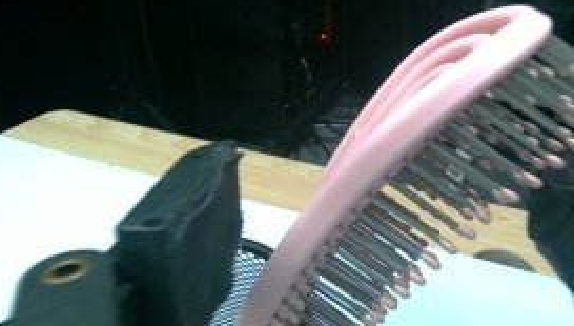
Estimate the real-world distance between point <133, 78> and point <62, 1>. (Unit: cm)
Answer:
Best guess: 26.7 cm.
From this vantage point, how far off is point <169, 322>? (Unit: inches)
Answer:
It's roughly 3.0 in from the lens.
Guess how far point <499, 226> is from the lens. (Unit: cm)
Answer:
That's 36.3 cm.
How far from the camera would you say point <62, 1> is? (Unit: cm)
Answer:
127.6 cm.
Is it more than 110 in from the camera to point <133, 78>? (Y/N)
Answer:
N
